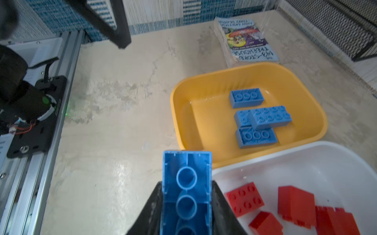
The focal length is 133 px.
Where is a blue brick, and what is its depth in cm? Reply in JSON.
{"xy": [186, 162], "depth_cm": 8.8}
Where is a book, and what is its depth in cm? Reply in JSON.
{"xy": [247, 40], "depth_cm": 37.5}
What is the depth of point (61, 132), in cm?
28.9
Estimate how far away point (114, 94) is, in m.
0.331
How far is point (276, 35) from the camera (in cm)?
42.6
